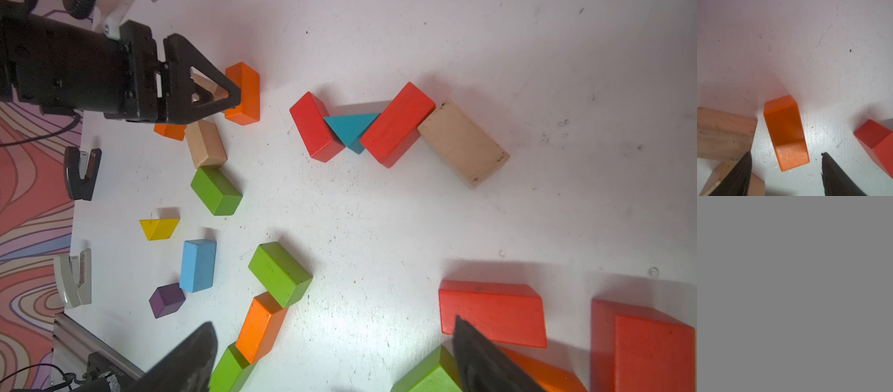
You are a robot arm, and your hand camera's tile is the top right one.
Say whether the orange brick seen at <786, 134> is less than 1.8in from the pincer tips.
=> Yep.
